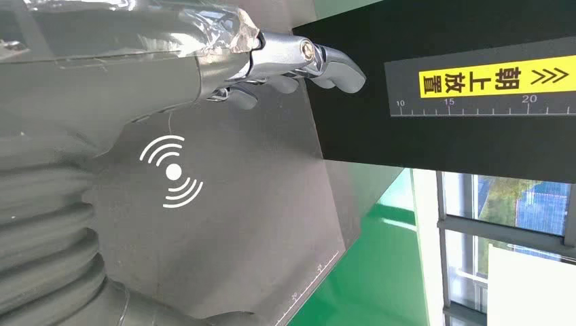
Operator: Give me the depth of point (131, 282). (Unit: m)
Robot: Close to 0.19 m.
